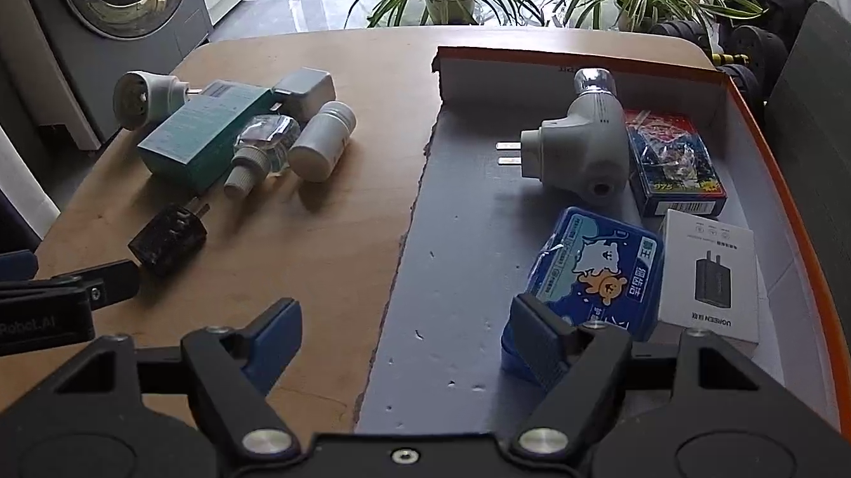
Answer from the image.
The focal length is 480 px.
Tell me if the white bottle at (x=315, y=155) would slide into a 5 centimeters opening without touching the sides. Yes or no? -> Yes.
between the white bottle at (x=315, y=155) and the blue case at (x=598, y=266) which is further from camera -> The white bottle.
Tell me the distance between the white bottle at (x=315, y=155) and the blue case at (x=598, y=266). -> 17.9 centimeters.
